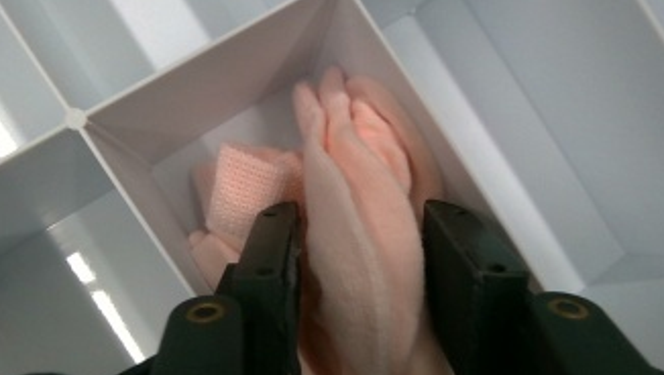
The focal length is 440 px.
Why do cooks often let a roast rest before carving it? Resting helps the meat hold on to its juices when it is cut.
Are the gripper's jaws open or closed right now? The jaws are partly open, with soft pink fabric between them.
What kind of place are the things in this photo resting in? They are in a compartment of a pale, divided plastic container.
For the spot at pixel x=43, y=292 and the spot at pixel x=261, y=159, which is farther from the camera? I'd go with the spot at pixel x=43, y=292.
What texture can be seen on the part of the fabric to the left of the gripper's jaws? A ribbed, knitted texture
